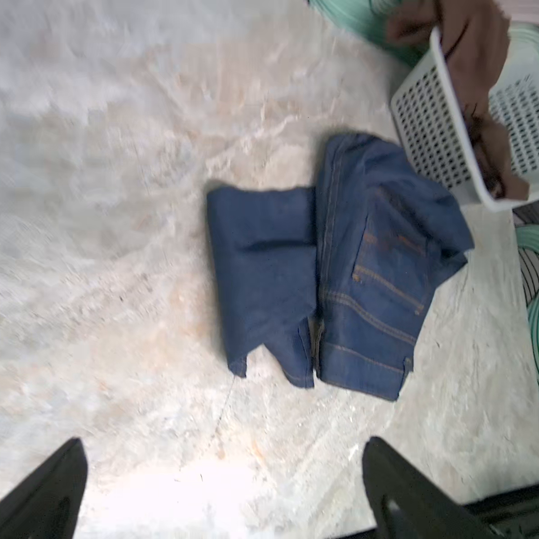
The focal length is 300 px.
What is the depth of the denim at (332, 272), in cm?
36.0
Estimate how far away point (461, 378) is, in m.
0.484
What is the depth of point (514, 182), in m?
0.424
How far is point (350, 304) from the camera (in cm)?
35.1
